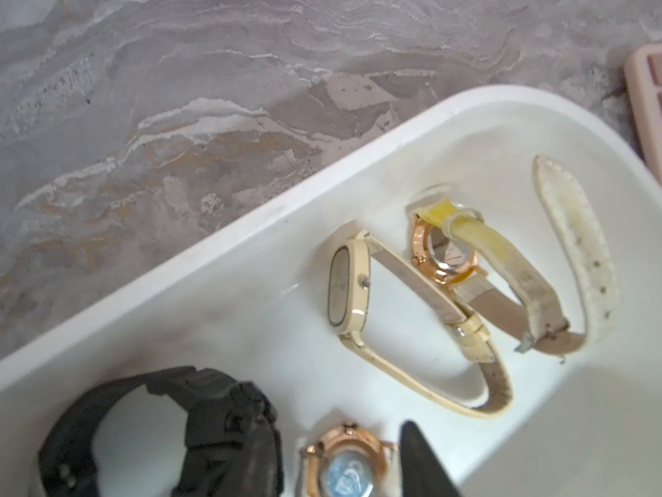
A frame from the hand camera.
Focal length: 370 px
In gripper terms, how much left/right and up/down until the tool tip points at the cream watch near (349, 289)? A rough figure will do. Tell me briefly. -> Shift it 4 millimeters right and 14 millimeters up.
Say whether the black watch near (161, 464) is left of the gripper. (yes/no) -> Yes
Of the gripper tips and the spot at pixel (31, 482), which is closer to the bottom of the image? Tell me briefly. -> The spot at pixel (31, 482) is closer to the bottom edge than the gripper tips.
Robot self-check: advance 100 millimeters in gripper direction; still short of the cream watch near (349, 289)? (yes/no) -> No
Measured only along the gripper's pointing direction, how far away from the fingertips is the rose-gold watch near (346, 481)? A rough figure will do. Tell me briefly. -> 21 millimeters in the pointing direction.
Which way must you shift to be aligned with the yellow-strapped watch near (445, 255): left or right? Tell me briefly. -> I'm going with right.
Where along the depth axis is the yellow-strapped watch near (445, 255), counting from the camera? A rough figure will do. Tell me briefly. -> 158 millimeters or so.
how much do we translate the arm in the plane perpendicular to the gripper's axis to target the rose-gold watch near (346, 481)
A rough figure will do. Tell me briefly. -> You'd go 4 millimeters right and 51 millimeters down.
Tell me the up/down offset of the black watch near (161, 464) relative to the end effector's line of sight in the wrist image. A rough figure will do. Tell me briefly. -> Target offset 40 millimeters down.
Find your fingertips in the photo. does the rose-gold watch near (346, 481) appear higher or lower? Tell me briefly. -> In the photo, the rose-gold watch near (346, 481) appears lower than the fingertips.
